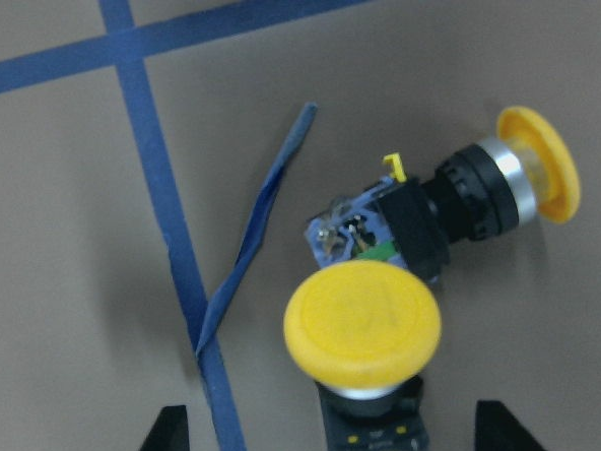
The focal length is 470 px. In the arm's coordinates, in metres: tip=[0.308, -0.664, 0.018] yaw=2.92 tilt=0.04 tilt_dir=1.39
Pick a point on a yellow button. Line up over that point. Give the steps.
Yellow button: pixel (361, 320)
Going straight down, the gripper lands at: (327, 414)
Gap right in the picture ≈ 0.005 m
Gap up in the picture ≈ 0.045 m
Picture right, in the arm's axes = (cos(yaw), sin(yaw)) = (cos(2.92), sin(2.92)) = (-0.976, 0.220)
Picture up, in the arm's axes = (-sin(yaw), cos(yaw)) = (-0.220, -0.976)
Move = gap right × picture right + gap up × picture up = 0.005 × (-0.976, 0.220) + 0.045 × (-0.220, -0.976) = (-0.015, -0.043) m
Target = tip + move = (0.308, -0.664) + (-0.015, -0.043) = (0.293, -0.707) m
Length of the move = √((-0.015)² + (-0.043)²) = 0.046 m
Lined up before moving (within 0.02 m)? 0.046 ≥ 0.02, so no
